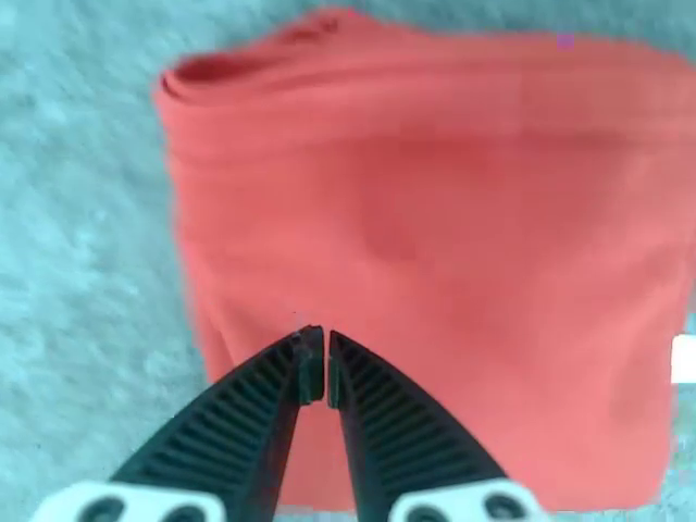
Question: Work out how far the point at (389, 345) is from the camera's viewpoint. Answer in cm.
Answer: 17.4 cm

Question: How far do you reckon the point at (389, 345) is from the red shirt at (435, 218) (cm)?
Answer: 4.9 cm

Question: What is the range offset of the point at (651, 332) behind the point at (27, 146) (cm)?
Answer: 2.3 cm

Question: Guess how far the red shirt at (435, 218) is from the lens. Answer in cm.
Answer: 15.7 cm

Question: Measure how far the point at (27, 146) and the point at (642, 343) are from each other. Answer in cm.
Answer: 21.2 cm

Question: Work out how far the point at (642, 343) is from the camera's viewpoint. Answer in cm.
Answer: 17.4 cm

